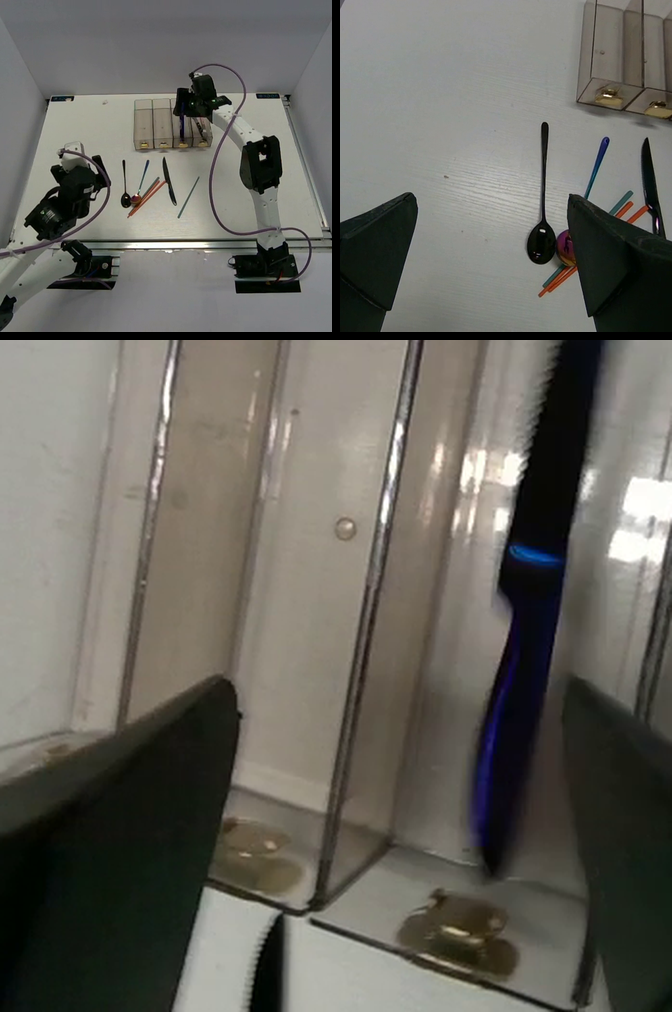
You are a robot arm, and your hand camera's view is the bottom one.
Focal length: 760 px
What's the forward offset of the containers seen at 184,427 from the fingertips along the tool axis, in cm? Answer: 11.7 centimetres
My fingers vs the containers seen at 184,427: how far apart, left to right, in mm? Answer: 74 millimetres to the left
